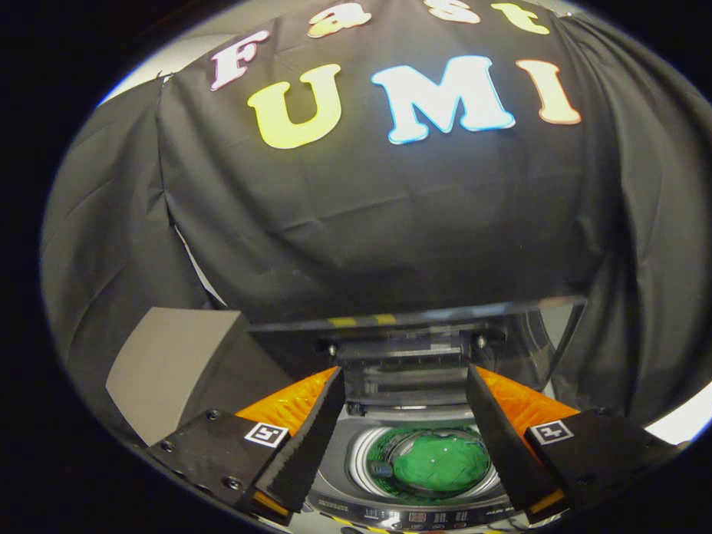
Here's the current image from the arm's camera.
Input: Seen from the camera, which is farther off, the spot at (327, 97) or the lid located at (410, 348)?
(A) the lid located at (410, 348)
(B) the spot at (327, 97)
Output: (B)
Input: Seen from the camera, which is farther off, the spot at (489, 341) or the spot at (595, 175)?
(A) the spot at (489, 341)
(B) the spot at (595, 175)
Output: (B)
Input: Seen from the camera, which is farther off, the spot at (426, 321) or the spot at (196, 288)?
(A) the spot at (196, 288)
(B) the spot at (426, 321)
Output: (A)
